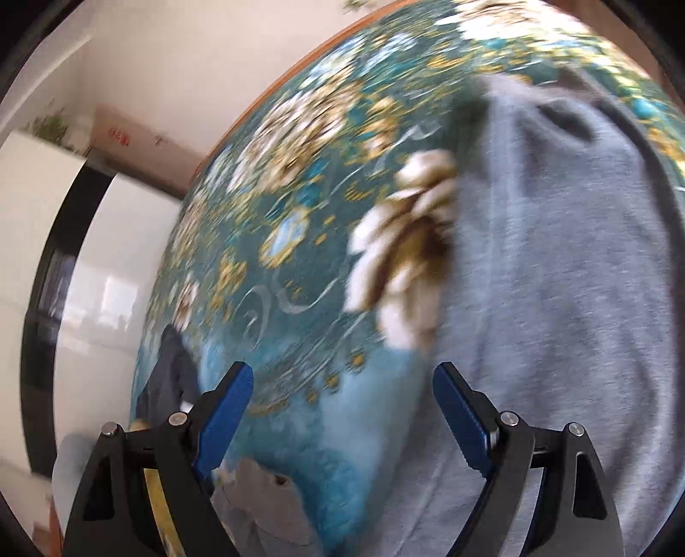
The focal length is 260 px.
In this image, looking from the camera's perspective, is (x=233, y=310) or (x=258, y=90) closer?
(x=233, y=310)

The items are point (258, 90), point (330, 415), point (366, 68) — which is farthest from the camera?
point (258, 90)

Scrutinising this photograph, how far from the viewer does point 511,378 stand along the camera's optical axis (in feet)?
0.34

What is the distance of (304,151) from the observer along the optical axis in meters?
0.33

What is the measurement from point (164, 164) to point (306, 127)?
3199 mm

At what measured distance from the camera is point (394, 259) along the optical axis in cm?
17.9

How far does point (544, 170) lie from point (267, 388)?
0.29 metres

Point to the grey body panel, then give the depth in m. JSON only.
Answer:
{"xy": [556, 300], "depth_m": 0.095}

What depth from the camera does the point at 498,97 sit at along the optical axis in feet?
0.46

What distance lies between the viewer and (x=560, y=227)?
9.9 cm

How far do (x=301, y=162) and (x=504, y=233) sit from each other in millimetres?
290

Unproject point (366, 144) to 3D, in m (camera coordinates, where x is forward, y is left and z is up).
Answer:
(0.240, -0.027, 0.156)

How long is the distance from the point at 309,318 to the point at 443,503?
0.574ft

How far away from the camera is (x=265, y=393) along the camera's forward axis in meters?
0.24

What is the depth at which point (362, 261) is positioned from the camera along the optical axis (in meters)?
0.20

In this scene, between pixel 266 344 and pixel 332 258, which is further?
pixel 266 344

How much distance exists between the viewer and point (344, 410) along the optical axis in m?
0.17

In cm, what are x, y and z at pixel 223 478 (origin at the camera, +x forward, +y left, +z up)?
(25.3, 15.2, -23.9)
